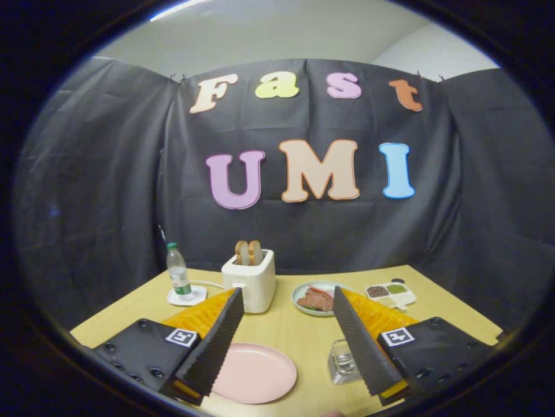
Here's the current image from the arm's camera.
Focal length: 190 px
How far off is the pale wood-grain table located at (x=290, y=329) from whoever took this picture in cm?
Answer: 39.4
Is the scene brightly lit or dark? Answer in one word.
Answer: Bright
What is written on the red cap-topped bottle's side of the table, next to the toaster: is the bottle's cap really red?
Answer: No, the cap is green.
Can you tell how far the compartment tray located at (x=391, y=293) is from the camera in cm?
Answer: 47.3
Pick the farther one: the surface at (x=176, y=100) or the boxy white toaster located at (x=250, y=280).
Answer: surface at (x=176, y=100)
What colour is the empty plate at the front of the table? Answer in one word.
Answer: Pink
